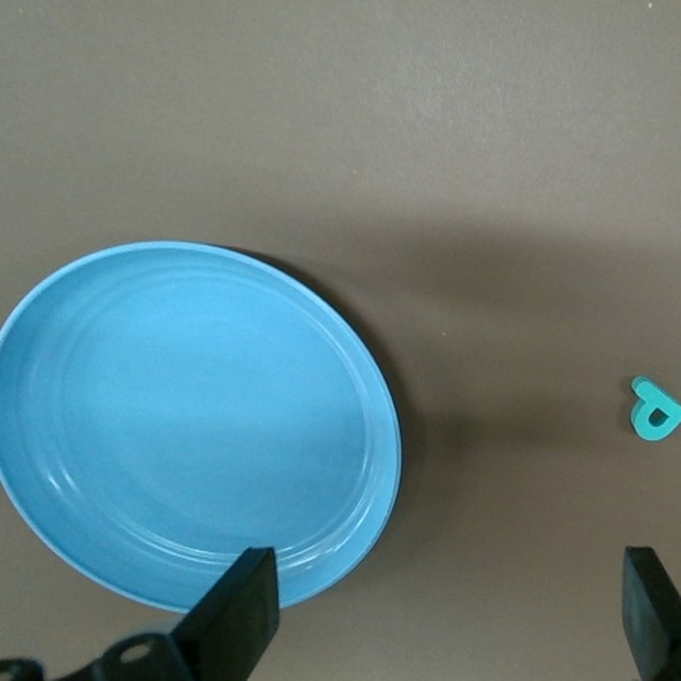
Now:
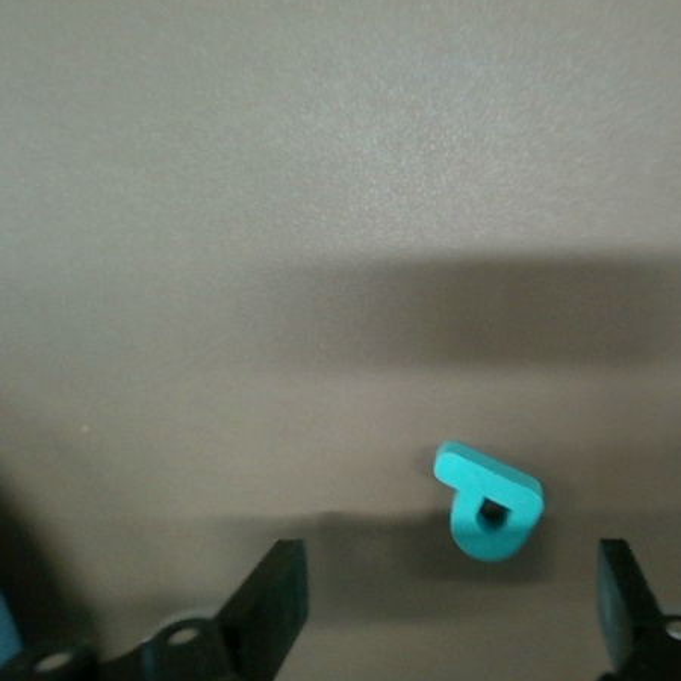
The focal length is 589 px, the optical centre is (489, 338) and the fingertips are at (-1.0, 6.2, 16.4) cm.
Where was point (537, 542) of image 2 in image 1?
[678, 436]
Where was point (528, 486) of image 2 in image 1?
[680, 405]
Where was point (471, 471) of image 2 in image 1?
[653, 393]
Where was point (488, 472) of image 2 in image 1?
[663, 394]
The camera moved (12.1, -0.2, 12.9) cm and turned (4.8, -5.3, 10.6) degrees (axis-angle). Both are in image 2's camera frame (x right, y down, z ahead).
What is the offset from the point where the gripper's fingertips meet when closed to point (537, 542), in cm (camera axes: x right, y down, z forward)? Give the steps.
In image 1: (678, 436)
Lens distortion: small
Corrected for the turn = (678, 436) rotated by (-4.8, 5.3, -10.6) degrees = (764, 448)
Shift in x = 764 − 537 = 227 px
Pixels from centre = 764 − 489 = 275 px
Depth = (focal length × move right − pixels from centre × move ahead) ÷ shift = (589 × 12.1 − 275 × 12.9) ÷ 227 = (7126.9 − 3547.5) ÷ 227 = 3579.4 ÷ 227 = 15.8 cm
Right of the camera = (x − centre x) × depth ÷ focal length = (537 − 489) × 15.8 ÷ 589 = 1.3 cm
Down from the camera = (y − centre y) × depth ÷ focal length = (542 − 338) × 15.8 ÷ 589 = 5.5 cm
From the fingertips = (right, down, depth) − fingertips = (1.3, 5.5, 15.8) − (-1.0, 6.2, 16.4) = (2.3, -0.7, -0.6) cm
Would the fingertips close on that exact spot? maybe
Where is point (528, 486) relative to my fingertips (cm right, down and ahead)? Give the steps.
In image 1: (680, 405)
Lens distortion: small
Corrected for the turn = (680, 405) rotated by (-4.8, 5.3, -10.6) degrees = (759, 415)
Shift in x = 759 − 528 = 231 px
Pixels from centre = 759 − 489 = 270 px
Depth = (focal length × move right − pixels from centre × move ahead) ÷ shift = (589 × 12.1 − 270 × 12.9) ÷ 231 = (7126.9 − 3483) ÷ 231 = 3643.9 ÷ 231 = 15.8 cm
Right of the camera = (x − centre x) × depth ÷ focal length = (528 − 489) × 15.8 ÷ 589 = 1.0 cm
Down from the camera = (y − centre y) × depth ÷ focal length = (486 − 338) × 15.8 ÷ 589 = 4.0 cm
From the fingertips = (right, down, depth) − fingertips = (1.0, 4.0, 15.8) − (-1.0, 6.2, 16.4) = (2.0, -2.2, -0.6) cm
Would the fingertips close on that exact spot? no
